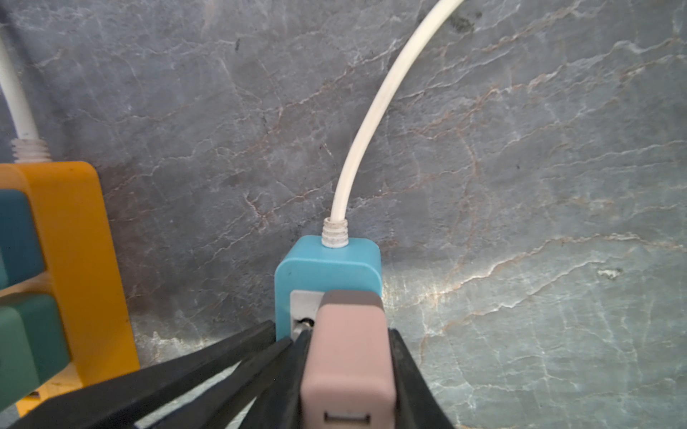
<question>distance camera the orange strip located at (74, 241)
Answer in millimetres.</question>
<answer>129</answer>
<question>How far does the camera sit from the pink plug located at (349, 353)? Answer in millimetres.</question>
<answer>71</answer>
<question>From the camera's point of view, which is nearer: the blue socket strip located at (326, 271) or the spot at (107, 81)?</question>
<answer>blue socket strip located at (326, 271)</answer>
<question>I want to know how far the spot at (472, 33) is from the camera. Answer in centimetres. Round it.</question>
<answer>11</answer>
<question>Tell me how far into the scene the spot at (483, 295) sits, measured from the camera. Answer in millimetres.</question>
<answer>133</answer>
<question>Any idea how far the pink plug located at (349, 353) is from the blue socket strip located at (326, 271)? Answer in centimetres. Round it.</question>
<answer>4</answer>
